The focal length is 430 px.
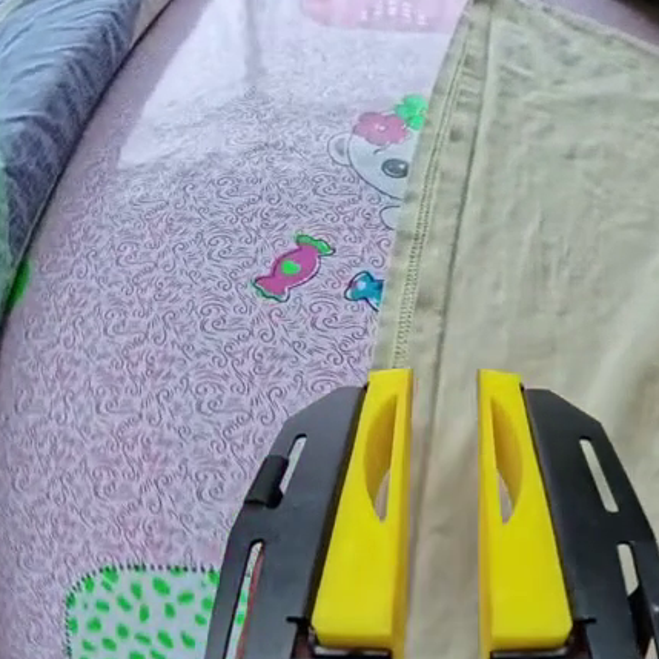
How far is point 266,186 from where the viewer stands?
242 millimetres

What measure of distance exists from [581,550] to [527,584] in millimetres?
13

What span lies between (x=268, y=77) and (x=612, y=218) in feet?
0.81

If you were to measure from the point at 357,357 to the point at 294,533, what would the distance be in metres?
0.12

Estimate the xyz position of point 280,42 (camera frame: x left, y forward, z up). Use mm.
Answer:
(51, 303, 220)

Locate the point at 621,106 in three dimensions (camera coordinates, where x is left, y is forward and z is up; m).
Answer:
(-0.205, 0.252, 0.179)

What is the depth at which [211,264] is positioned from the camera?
22.4cm

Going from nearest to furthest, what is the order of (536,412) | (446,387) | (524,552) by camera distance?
1. (524,552)
2. (536,412)
3. (446,387)

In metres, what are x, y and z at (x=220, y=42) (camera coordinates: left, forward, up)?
(0.101, 0.310, 0.226)

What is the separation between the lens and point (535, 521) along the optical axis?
6.8 centimetres

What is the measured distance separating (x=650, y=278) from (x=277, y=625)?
0.24 metres

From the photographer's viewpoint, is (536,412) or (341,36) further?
(341,36)

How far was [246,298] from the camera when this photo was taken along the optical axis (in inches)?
8.43

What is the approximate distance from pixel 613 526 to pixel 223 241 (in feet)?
0.71

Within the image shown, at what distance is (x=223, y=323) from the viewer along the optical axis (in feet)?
0.69

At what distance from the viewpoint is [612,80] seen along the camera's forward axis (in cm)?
26.4

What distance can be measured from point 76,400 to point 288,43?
28.0 centimetres

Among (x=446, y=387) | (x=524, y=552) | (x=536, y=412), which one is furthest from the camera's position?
(x=446, y=387)

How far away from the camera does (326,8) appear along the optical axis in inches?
12.69

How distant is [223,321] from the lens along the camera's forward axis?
8.28 inches

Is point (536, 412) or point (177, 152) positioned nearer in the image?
point (536, 412)

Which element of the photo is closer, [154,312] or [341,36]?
[154,312]

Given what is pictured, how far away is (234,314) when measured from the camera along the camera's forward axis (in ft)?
0.69
